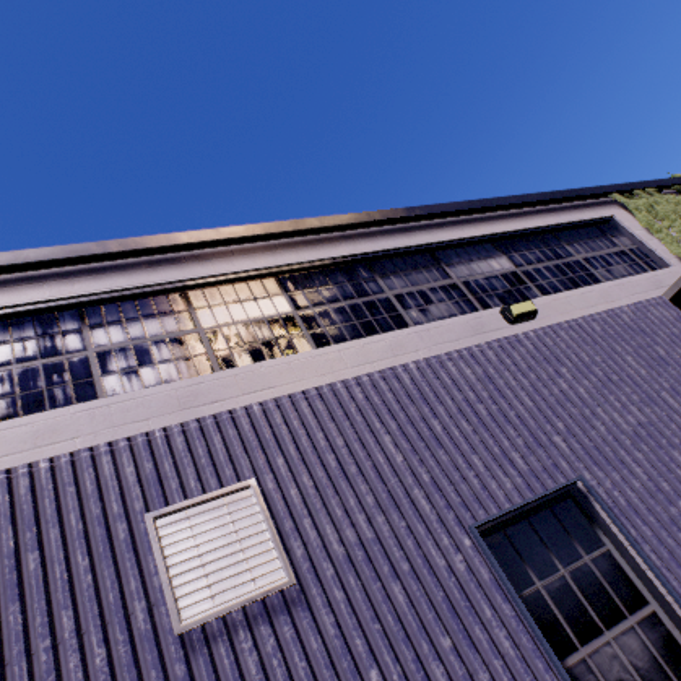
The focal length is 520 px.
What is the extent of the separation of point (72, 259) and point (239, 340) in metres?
2.22

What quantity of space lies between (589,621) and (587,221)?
7.25 m

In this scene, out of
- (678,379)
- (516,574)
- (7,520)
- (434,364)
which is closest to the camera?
(7,520)

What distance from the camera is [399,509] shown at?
16.4 ft

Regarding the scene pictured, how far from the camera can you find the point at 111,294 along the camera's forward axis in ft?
19.8

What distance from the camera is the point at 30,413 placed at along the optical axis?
4.93 m

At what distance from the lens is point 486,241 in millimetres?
8727

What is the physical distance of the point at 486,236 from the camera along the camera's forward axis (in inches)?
342

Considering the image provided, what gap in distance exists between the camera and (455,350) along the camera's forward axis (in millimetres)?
6638

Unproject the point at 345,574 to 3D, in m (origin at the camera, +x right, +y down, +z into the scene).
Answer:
(0.04, 2.01, 4.47)

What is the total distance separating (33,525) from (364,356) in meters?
3.71

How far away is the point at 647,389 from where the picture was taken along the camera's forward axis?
6957 millimetres

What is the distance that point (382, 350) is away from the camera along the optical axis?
635 centimetres

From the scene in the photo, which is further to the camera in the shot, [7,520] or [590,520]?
[590,520]

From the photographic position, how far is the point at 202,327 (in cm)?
614

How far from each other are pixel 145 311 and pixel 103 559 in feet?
9.64

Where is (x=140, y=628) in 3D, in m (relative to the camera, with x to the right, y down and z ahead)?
(-1.51, 2.17, 3.86)

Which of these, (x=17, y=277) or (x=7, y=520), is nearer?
(x=7, y=520)

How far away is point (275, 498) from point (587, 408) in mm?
4043

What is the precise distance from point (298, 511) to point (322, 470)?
1.61 ft

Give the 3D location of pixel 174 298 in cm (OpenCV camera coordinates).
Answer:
(-205, -52, 635)

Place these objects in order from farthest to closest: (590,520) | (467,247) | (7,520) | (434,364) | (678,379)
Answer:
(467,247) > (678,379) > (434,364) > (590,520) > (7,520)

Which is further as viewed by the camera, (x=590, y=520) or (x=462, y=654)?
(x=590, y=520)
